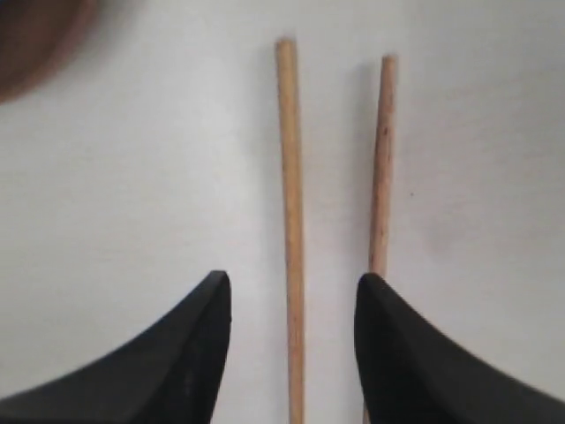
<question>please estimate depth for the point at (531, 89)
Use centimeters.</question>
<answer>Somewhere near 14.5 cm.</answer>
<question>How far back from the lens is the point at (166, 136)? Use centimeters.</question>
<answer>17.2 cm.</answer>
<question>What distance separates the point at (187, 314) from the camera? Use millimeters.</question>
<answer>93 mm, roughly.</answer>
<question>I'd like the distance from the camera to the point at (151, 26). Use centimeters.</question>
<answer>I'd say 15.7 cm.</answer>
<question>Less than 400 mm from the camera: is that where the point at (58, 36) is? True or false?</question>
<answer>True</answer>
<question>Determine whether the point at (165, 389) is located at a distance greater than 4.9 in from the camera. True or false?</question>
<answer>False</answer>
